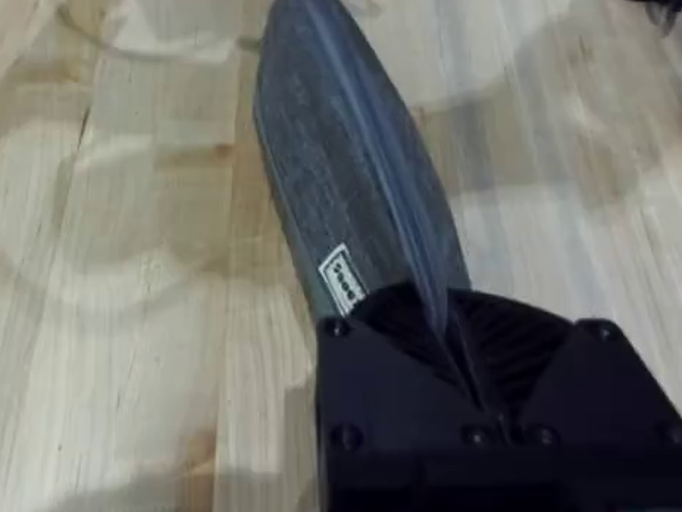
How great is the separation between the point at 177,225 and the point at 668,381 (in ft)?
0.91

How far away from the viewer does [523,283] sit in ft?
1.01

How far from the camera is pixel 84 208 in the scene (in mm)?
293

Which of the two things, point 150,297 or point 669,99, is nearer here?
point 150,297

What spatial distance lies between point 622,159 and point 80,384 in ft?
1.14

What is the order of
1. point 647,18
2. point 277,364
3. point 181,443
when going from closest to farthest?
point 181,443 < point 277,364 < point 647,18

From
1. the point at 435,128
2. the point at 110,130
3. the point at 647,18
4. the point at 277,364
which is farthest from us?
the point at 647,18

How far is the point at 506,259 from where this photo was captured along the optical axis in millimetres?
313

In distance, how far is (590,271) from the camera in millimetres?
317

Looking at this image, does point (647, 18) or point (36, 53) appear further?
point (647, 18)

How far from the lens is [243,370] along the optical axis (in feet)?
0.87

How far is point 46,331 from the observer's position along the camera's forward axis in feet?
0.86

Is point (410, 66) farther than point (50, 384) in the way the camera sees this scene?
Yes

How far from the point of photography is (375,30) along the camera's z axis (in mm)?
380

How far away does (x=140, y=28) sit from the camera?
35.4cm

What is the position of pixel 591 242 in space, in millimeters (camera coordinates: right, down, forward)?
(148, -8, 326)

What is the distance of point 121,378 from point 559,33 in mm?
377

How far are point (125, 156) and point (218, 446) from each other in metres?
0.17

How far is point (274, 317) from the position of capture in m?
0.28

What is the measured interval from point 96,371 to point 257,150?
0.15 meters

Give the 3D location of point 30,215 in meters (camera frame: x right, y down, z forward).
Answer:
(-0.172, -0.022, 0.287)

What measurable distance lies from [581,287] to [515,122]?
0.12m

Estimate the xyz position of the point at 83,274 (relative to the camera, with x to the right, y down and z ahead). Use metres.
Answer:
(-0.137, 0.010, 0.277)
